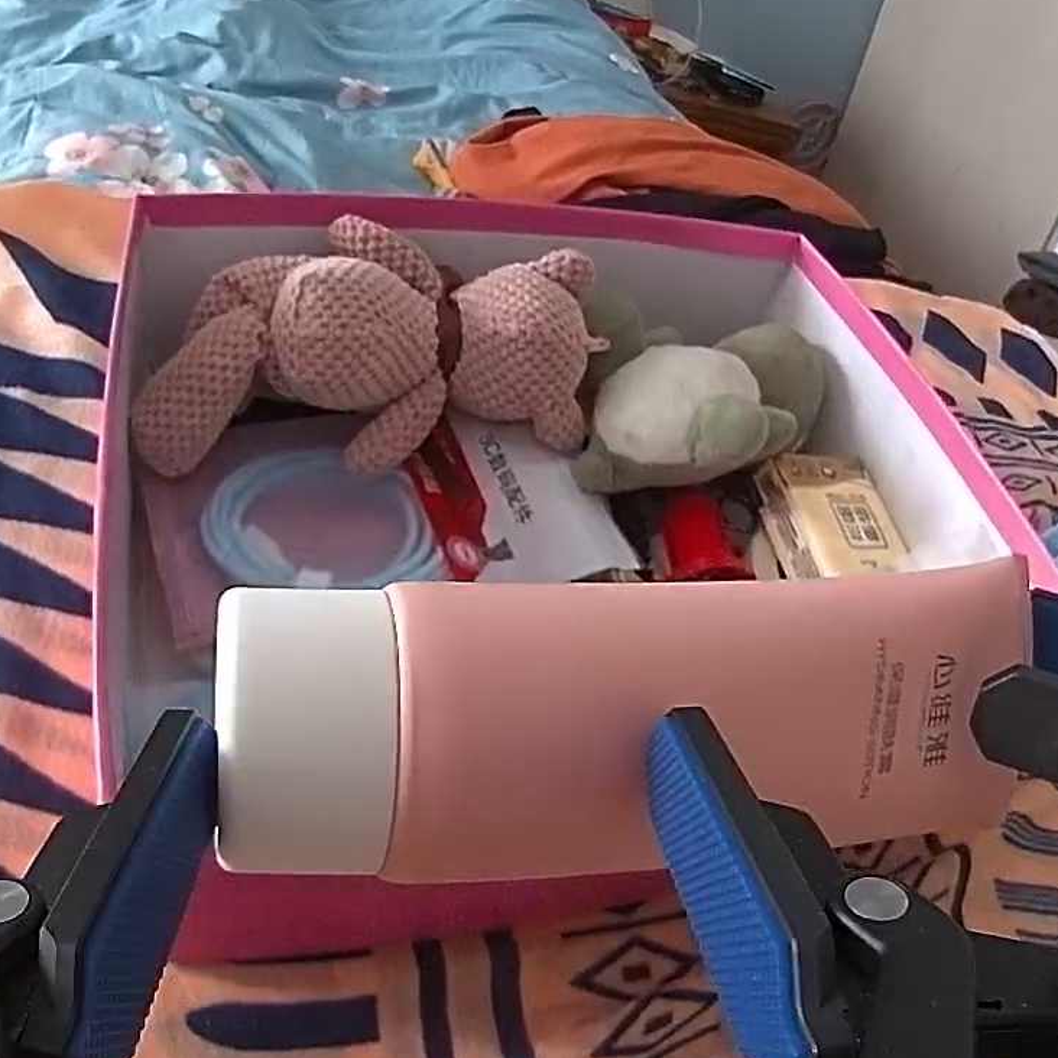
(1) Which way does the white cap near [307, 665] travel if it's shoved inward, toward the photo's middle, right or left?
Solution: Right.
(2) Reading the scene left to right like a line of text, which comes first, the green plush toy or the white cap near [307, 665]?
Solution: The white cap.
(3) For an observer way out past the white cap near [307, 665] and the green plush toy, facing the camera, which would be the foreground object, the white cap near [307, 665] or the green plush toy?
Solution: The green plush toy.
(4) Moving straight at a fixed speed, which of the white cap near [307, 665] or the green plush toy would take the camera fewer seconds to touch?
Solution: The white cap.
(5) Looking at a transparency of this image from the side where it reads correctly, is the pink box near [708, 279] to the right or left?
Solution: Right.
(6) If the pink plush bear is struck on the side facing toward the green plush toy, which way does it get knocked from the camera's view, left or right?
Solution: Left.
